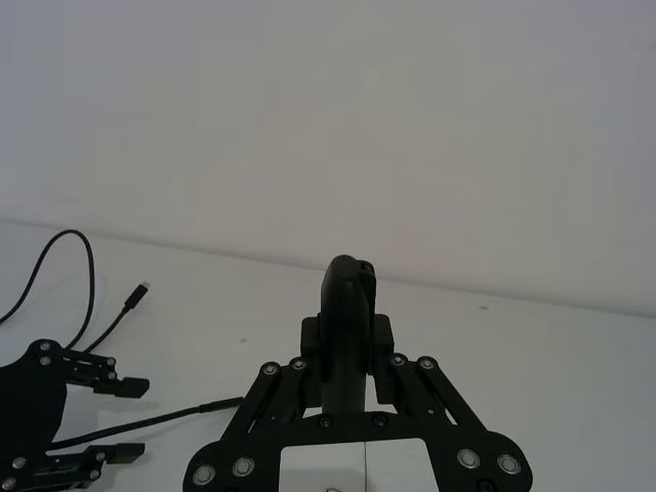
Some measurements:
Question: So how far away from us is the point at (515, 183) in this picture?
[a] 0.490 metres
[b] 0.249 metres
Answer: [a]

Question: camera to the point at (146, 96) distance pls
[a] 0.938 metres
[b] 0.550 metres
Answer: [b]

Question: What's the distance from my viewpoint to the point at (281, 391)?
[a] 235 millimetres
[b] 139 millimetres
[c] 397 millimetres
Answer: [b]

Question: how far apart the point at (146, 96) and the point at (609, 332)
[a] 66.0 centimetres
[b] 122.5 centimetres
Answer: [a]

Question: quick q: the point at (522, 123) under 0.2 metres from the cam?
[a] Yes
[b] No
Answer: [b]

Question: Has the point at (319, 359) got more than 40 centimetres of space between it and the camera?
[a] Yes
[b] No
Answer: [b]

